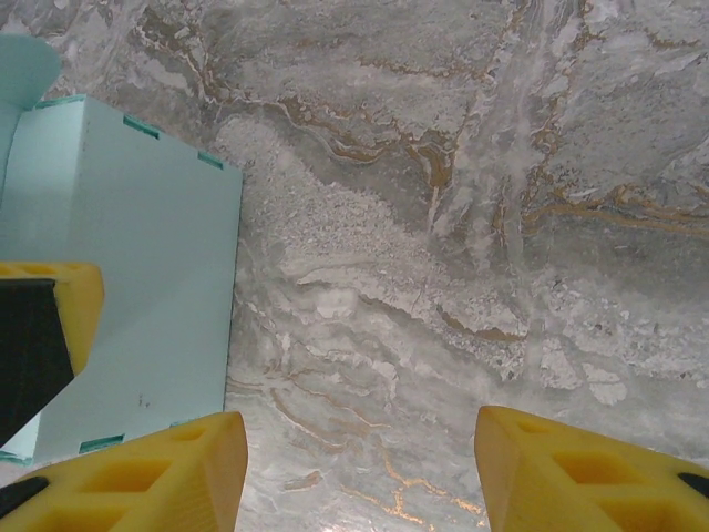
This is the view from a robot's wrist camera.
Operator: Is the spot at column 321, row 81 at less than 0.1 meters from the camera?
Robot: No
Operator: Identify whichever of the paper box at pixel column 134, row 267 and the spot at column 0, row 318 lies farther from the camera. Answer in a sentence.
Robot: That's the paper box at pixel column 134, row 267.
Operator: In this picture, how far from the camera is the spot at column 123, row 216 (meters)? Round it. Tell me briefly.
Robot: 0.20 meters.
Operator: What's the distance from my viewpoint to the spot at column 531, row 33 (meters)? Round it. Answer in a sentence.
Robot: That's 0.20 meters.
